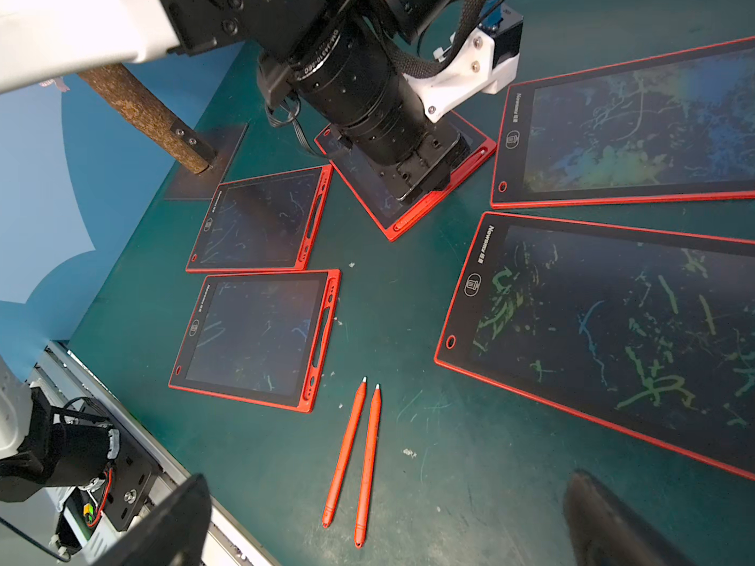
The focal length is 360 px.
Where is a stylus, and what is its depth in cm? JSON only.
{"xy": [362, 390], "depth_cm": 33.6}
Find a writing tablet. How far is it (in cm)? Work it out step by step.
Location: (658, 333)
Endpoints: (615, 429), (680, 234)
Size in pixels = sqrt((680 - 615)**2 + (429 - 234)**2) = 206 px
Real size ~ 14.5 cm
Depth = focal length * real size / size in pixels = 360 * 14.5 / 206 = 25.3 cm
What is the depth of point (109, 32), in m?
0.18
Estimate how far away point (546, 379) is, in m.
0.27
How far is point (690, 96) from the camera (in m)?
0.30
